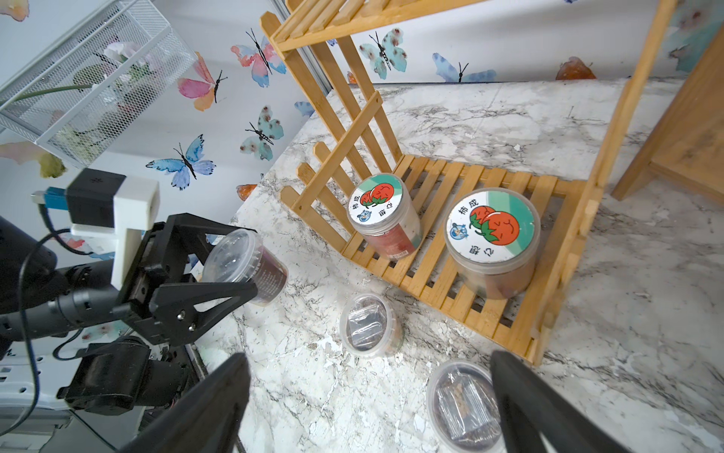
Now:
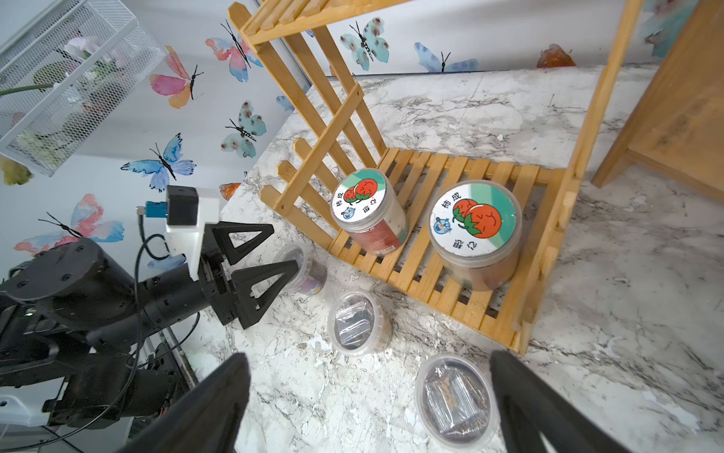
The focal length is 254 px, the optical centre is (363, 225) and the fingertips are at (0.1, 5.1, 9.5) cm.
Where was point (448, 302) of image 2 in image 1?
[461, 309]
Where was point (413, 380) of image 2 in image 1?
[423, 386]
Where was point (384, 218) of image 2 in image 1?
[400, 222]
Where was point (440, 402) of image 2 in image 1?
[452, 408]
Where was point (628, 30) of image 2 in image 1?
[654, 46]
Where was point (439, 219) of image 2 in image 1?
[455, 225]
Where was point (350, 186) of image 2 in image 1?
[366, 190]
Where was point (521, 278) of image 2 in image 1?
[538, 287]
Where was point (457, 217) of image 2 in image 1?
[474, 224]
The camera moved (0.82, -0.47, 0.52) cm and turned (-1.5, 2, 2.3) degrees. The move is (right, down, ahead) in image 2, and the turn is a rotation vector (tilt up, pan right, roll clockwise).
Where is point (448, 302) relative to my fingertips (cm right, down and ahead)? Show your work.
Match in image 1: (461, 309)
Lens distortion: small
Without the rotation = (461, 309) rotated by (1.5, -2, -2.3) degrees = (453, 297)
Disparity in x = 453 - 448 = 5 px, too small to triangulate
Depth ≈ 30.1 cm
Right of the camera ≈ 10.0 cm
Down from the camera ≈ 8.6 cm
From the fingertips = (right, down, depth) - fingertips = (10.0, 8.6, 30.1) - (0.1, 5.1, 9.5) = (9.9, 3.5, 20.6) cm
Is that point where the fingertips would close? no
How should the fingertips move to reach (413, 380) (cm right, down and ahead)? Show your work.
Match in image 1: (423, 386)
Lens distortion: small
Without the rotation = (423, 386) rotated by (1.5, -2, -2.3) degrees = (419, 373)
Disparity in y = 373 - 380 = -7 px, too small to triangulate
Depth ≈ 30.0 cm
Right of the camera ≈ 5.8 cm
Down from the camera ≈ 17.1 cm
From the fingertips = (right, down, depth) - fingertips = (5.8, 17.1, 30.0) - (0.1, 5.1, 9.5) = (5.7, 12.0, 20.5) cm
Is that point where the fingertips would close? no
